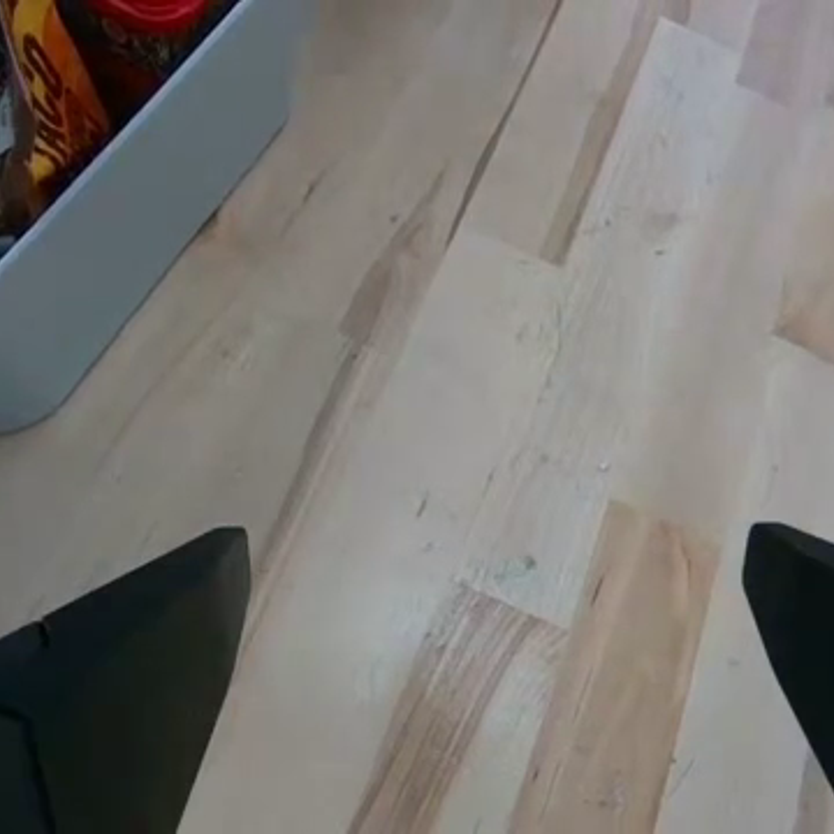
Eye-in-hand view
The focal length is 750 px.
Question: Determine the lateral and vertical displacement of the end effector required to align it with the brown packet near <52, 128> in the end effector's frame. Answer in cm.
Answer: Go 10.4cm left and 6.1cm up.

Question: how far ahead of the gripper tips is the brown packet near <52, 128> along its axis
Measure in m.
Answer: Something like 0.100m.

